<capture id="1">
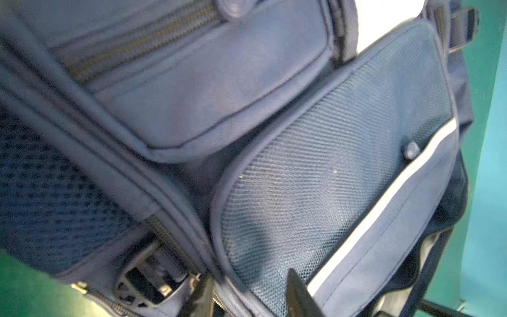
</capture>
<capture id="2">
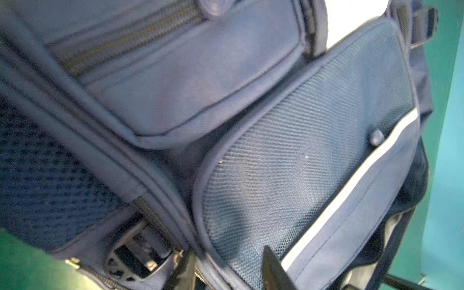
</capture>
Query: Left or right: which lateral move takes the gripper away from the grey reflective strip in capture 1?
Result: left
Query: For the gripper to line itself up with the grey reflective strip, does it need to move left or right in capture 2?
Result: right
